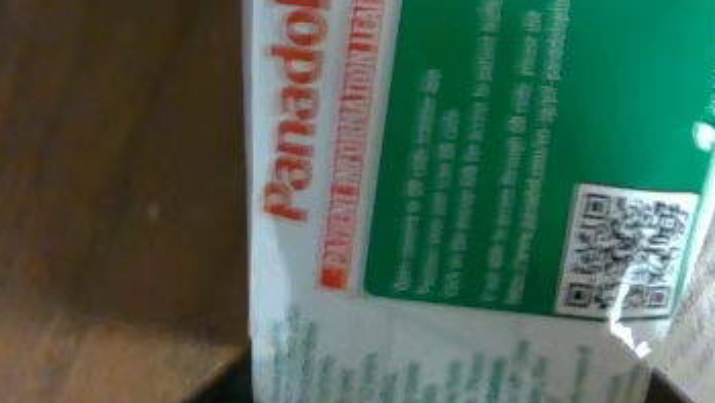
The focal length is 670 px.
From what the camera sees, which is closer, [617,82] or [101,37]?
[617,82]

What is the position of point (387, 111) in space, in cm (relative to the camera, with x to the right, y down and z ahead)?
(0.3, -0.9, 6.5)

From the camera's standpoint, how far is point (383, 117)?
0.214 feet

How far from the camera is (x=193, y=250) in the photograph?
10.5 centimetres

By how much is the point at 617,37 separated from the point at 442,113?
1.8 centimetres

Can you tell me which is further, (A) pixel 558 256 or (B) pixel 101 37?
(B) pixel 101 37

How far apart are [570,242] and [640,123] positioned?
1.4 centimetres

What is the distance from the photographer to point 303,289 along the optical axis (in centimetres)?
7.3

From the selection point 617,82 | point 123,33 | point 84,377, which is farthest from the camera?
point 84,377

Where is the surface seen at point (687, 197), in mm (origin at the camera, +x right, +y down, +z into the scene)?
(33, 0, 64)

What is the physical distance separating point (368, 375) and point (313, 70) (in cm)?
3.4

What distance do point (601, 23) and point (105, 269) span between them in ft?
0.271

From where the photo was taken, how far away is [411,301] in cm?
7.1

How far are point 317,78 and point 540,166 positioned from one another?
0.024 meters

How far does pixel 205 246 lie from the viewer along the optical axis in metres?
0.104

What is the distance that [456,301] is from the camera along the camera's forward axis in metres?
0.071

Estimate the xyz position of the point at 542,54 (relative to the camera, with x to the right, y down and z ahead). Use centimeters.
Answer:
(1.8, -1.4, 6.1)

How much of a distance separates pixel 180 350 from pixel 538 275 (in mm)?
65

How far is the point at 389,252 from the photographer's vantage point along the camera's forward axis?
0.229 ft

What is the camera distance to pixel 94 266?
0.353 feet

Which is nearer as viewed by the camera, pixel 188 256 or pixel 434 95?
pixel 434 95

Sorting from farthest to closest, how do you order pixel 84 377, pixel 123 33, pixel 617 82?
pixel 84 377, pixel 123 33, pixel 617 82

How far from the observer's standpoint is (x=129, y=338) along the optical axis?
0.112 meters
